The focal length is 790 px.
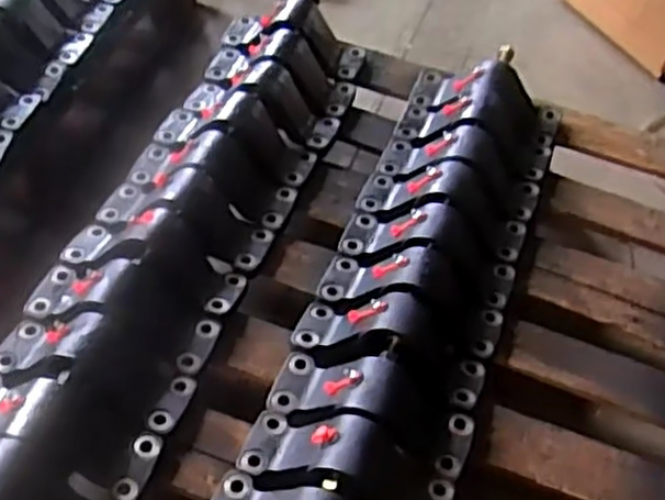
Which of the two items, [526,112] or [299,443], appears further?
[526,112]

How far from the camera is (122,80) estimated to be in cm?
137.0

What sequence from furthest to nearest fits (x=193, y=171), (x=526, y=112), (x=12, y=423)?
(x=526, y=112), (x=193, y=171), (x=12, y=423)

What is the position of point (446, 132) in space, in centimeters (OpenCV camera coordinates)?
(15.3, -15.5, 111.6)

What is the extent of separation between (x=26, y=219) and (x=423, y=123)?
0.60 metres

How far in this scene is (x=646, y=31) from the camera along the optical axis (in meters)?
1.54

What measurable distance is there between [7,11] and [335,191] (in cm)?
55.7

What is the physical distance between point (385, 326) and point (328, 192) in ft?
1.07

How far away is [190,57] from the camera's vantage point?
1.48 m

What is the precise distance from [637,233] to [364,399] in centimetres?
55.0

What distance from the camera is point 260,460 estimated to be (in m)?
0.80

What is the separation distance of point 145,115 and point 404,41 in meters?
0.54

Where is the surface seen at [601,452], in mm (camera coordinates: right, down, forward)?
(300, 228, 878)

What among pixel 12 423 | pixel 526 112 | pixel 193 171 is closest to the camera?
pixel 12 423

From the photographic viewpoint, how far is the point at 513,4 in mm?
1694

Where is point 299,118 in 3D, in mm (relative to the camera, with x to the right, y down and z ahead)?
(-51, -185, 1172)

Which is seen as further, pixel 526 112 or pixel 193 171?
pixel 526 112

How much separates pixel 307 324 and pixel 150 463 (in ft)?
0.83

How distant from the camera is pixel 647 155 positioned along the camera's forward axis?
1.25 metres

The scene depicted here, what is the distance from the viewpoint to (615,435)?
3.032ft

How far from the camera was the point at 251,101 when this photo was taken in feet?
3.68

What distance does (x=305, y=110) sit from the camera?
1185mm
